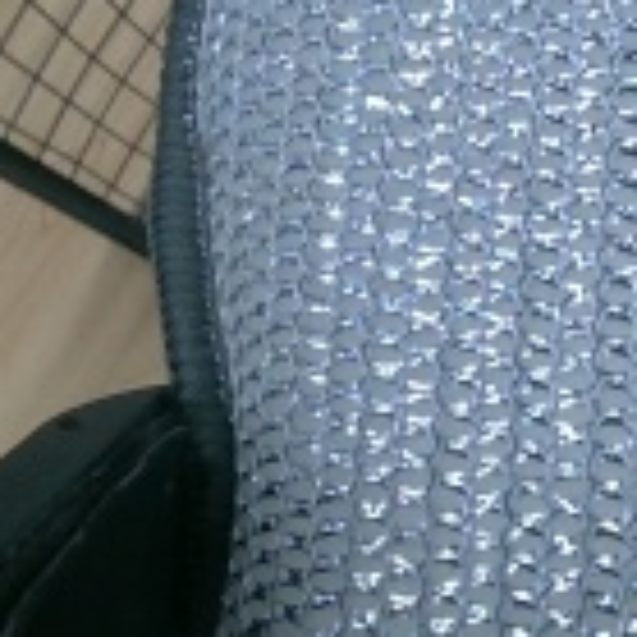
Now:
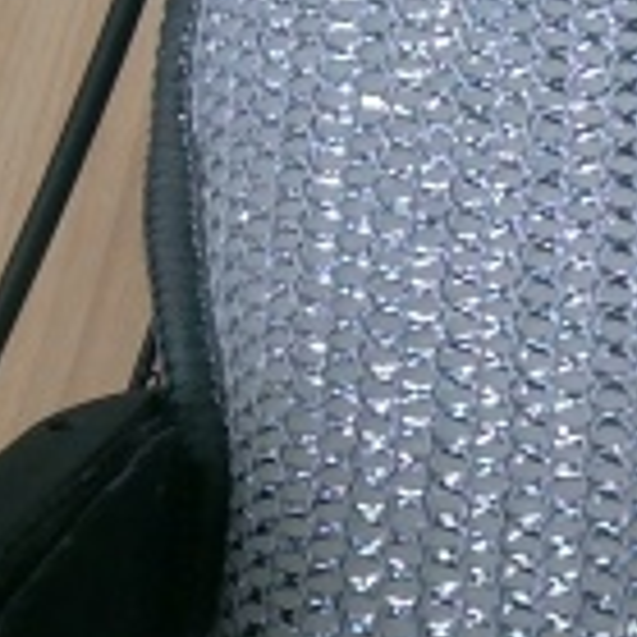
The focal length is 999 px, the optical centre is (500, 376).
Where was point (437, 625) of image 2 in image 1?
moved
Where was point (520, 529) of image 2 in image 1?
moved
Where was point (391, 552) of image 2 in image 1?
moved
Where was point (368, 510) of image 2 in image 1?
moved
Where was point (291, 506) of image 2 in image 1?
moved
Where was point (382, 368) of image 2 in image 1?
moved
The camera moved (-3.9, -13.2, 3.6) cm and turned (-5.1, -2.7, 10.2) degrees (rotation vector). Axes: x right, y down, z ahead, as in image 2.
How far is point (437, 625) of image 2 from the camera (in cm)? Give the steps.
Match in image 1: it moved, so can't triangulate
Estimated depth ~ 7.9 cm
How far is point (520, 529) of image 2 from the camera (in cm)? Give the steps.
Match in image 1: it moved, so can't triangulate
Estimated depth ~ 8.0 cm
